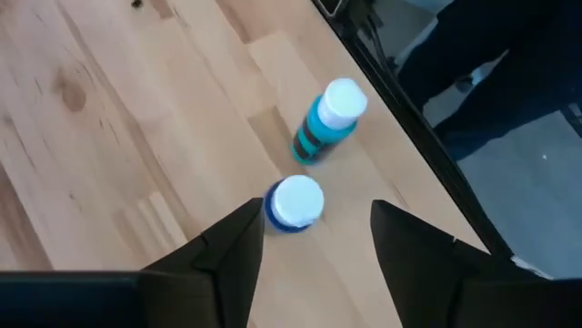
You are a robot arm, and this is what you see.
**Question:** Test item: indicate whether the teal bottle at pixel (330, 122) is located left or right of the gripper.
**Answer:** right

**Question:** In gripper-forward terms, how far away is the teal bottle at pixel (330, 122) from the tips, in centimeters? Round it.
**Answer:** 9 cm

